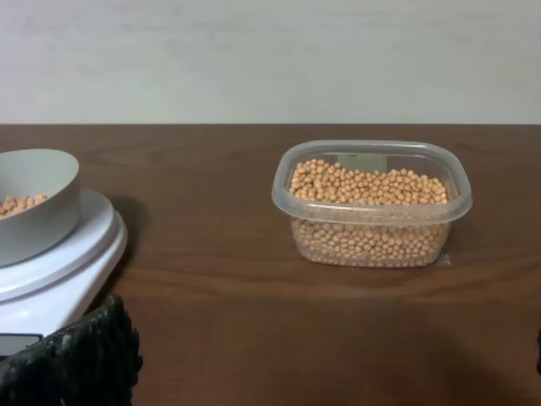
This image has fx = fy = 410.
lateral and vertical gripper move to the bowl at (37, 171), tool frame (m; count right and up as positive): (-0.26, -0.07)
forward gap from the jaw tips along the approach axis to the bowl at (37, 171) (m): 0.26
